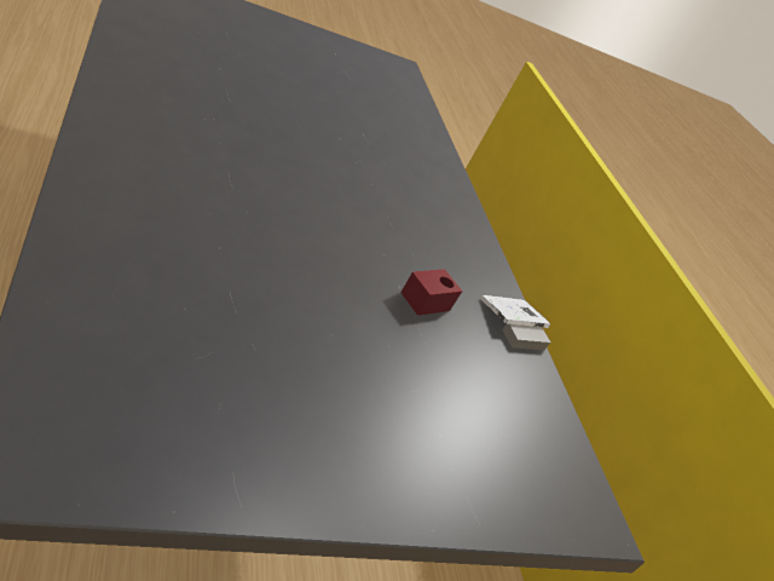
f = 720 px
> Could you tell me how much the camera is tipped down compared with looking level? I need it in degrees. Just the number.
35
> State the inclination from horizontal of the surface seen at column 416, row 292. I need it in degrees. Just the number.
90
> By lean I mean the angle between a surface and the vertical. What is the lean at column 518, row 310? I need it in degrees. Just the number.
75
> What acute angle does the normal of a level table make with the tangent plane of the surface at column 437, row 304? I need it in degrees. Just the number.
0
